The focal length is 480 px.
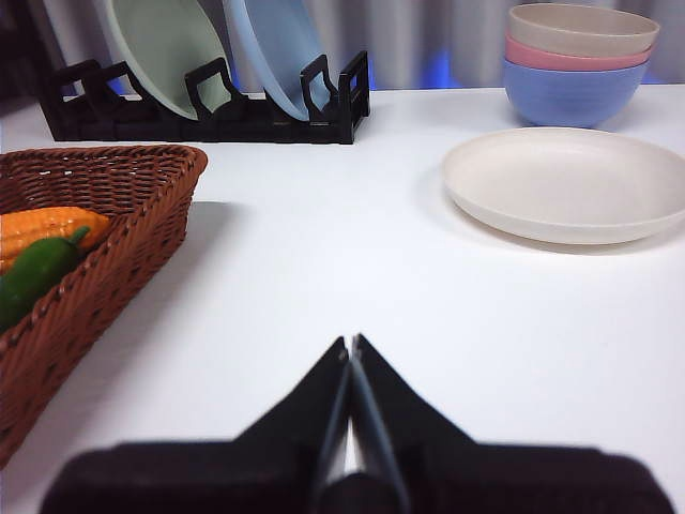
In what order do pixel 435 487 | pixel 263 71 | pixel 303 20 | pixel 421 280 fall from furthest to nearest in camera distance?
pixel 303 20 → pixel 263 71 → pixel 421 280 → pixel 435 487

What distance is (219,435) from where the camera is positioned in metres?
0.238

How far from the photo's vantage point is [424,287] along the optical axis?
0.325 metres

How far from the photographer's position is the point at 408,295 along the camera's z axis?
319 millimetres

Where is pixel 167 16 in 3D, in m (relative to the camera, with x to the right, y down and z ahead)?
(-0.226, -0.295, 0.598)

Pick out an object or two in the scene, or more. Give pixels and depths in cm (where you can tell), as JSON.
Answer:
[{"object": "glossy dark-green curved cucumber", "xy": [37, 273], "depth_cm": 28.1}, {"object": "basket", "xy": [128, 203]}, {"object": "flat cream plate", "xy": [565, 184], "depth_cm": 42.4}, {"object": "corn", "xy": [43, 230], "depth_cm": 31.5}]

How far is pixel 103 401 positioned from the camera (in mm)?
261

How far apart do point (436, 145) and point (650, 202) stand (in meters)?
0.227

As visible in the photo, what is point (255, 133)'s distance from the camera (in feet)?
1.892

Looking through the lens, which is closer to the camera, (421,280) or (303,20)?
(421,280)

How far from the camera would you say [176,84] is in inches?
23.09

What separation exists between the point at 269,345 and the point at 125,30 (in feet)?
1.397

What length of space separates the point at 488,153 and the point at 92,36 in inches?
25.95

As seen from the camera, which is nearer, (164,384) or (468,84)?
(164,384)

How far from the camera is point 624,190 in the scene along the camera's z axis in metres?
0.406

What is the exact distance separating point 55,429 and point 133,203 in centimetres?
20.4

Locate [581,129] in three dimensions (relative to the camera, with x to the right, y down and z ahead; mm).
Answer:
(224, -123, 471)

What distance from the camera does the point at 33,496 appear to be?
21.7 centimetres
